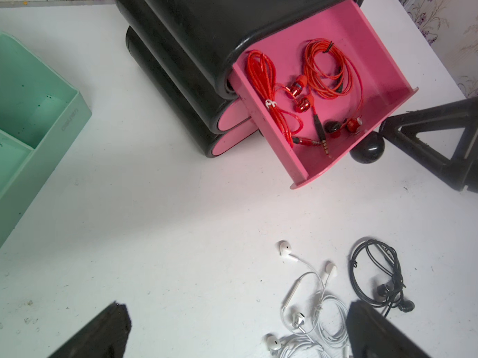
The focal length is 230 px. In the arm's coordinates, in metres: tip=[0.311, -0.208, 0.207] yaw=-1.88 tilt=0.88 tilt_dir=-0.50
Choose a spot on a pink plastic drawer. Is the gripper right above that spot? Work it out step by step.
Pink plastic drawer: at (341, 25)
Going straight down, the gripper lands at: (202, 293)
Offset right in the picture ≈ 0.126 m
Offset up in the picture ≈ 0.260 m
Picture right, in the arm's axes = (cos(yaw), sin(yaw)) = (cos(-1.88), sin(-1.88)) = (-0.304, -0.953)
Picture up, in the arm's axes = (-sin(yaw), cos(yaw)) = (0.953, -0.304)
Move = offset right * picture right + offset up * picture up = 0.126 * (-0.304, -0.953) + 0.260 * (0.953, -0.304) = (0.209, -0.199) m
New position = tip + move = (0.311, -0.208) + (0.209, -0.199) = (0.520, -0.407) m
Distance to move = sqrt(0.209^2 + (-0.199)^2) = 0.289 m
Lined up (within 0.02 m)? 0.289 >= 0.02, so no
